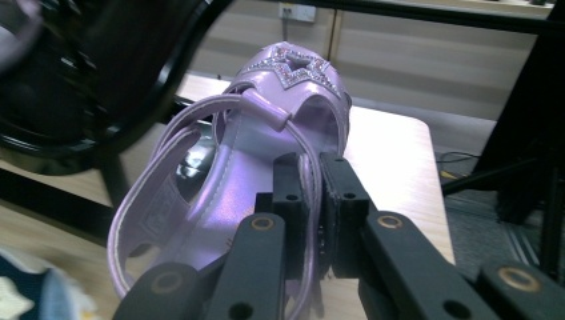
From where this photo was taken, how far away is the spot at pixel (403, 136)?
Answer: 41.2 centimeters
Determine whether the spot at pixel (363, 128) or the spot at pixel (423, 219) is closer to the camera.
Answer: the spot at pixel (423, 219)
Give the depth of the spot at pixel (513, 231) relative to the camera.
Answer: 123.3 centimeters
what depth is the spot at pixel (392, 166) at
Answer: 35.4 centimeters
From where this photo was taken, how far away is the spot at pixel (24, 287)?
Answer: 15.5 centimeters
